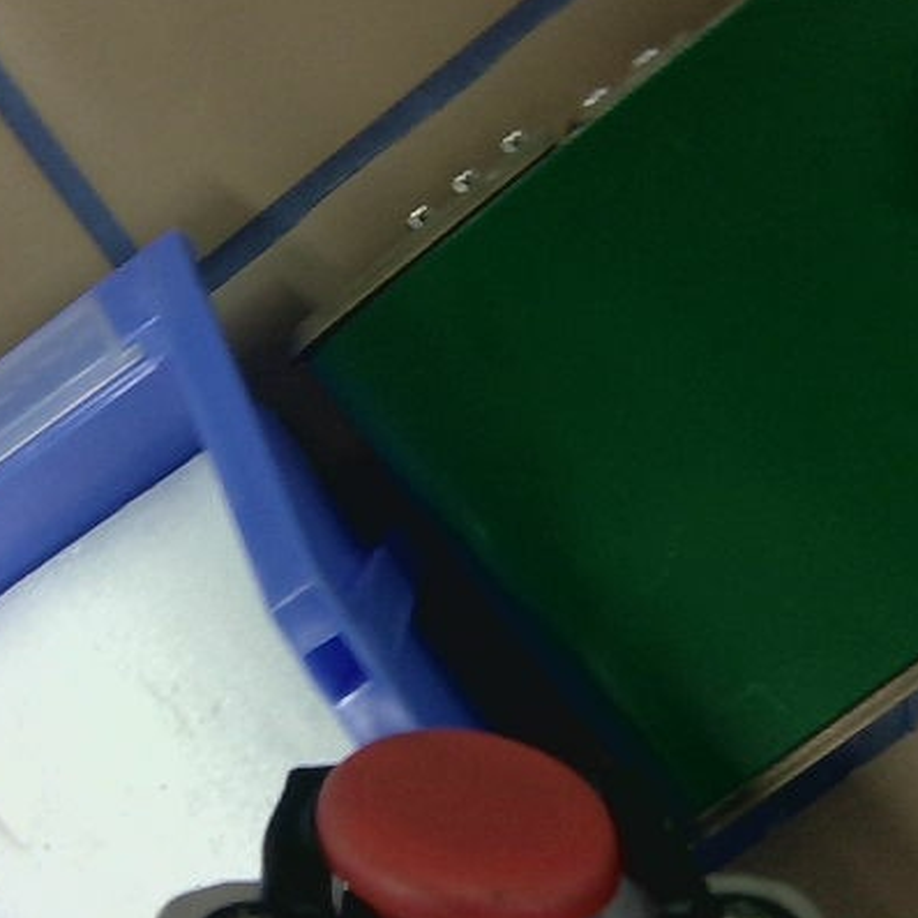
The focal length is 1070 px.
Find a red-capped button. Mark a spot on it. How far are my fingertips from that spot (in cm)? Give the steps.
Where the fingertips would meet: at (462, 835), depth ≈ 16.0 cm
Red-capped button: at (469, 838), depth ≈ 12.9 cm
Ahead = object depth − fingertip depth = 12.9 − 16.0 = -3.1 cm
Right of the fingertips ≈ -0.2 cm
Down from the fingertips ≈ -1.1 cm
Distance = √(ahead² + right² + down²) = √((-3.1)² + (-0.2)² + (-1.1)²) = 3.3 cm
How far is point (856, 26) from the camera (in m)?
0.243
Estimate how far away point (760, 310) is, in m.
0.250
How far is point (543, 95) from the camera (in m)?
0.323
